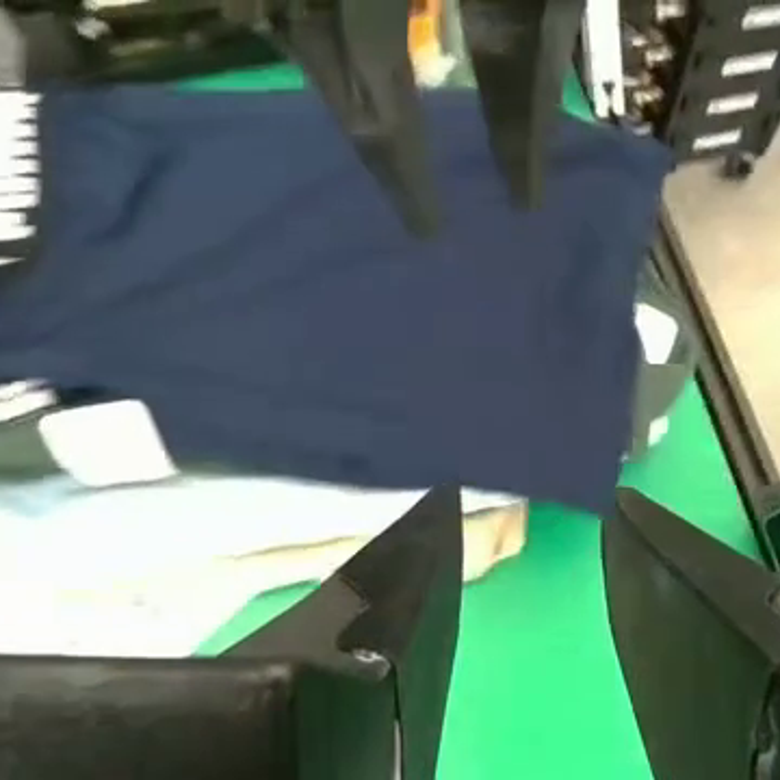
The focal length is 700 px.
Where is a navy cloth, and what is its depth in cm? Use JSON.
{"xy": [343, 349], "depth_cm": 30.2}
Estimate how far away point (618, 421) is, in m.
0.29
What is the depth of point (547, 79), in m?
0.20
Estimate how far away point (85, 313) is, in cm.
30.5
